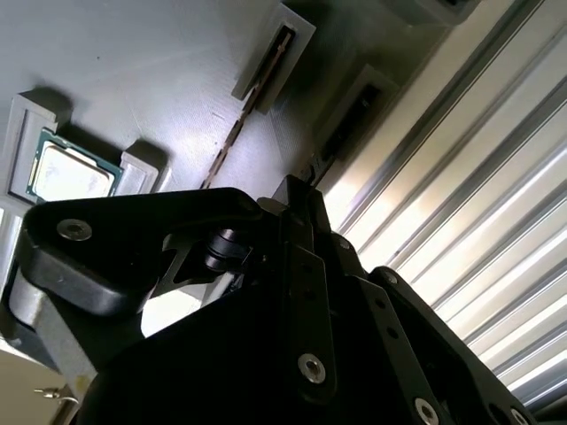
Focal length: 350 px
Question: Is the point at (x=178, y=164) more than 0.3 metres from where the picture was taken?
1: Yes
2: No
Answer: 2

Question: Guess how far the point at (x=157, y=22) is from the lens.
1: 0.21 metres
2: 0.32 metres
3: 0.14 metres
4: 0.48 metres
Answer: 3

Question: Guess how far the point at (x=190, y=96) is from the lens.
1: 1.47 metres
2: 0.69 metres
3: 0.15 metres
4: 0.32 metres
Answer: 3

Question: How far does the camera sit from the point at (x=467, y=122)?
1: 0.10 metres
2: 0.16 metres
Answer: 2

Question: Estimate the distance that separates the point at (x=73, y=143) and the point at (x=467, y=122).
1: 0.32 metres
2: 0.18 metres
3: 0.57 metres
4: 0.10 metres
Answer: 2

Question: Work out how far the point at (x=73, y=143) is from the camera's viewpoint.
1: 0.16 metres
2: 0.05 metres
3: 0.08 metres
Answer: 1

